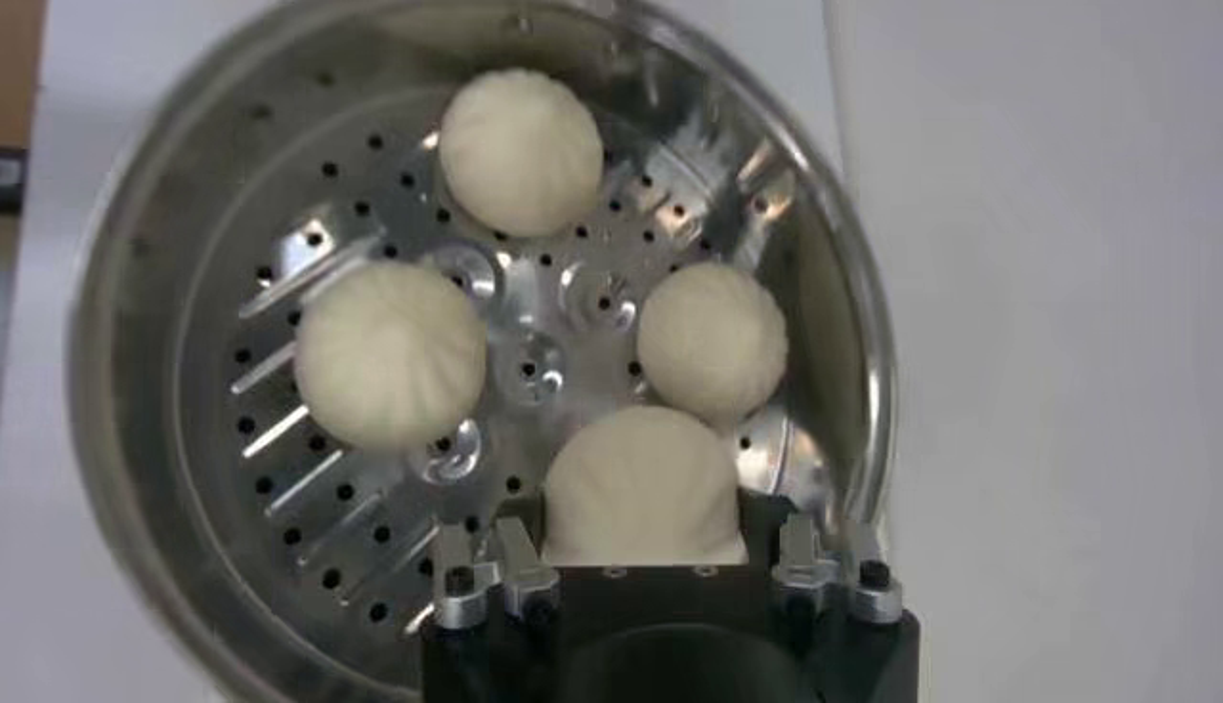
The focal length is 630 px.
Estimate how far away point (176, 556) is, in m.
0.194
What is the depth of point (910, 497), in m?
0.509
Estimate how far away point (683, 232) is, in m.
0.330
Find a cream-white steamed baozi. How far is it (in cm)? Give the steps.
Pixel: (392, 340)
Endpoints: (297, 351), (484, 361)
Apparent span = sqrt((484 - 297)^2 + (361 - 351)^2) = 187 px
Real span: about 6.8 cm
Depth = focal length * real span / apparent span = 630 * 6.8 / 187 = 22.9 cm
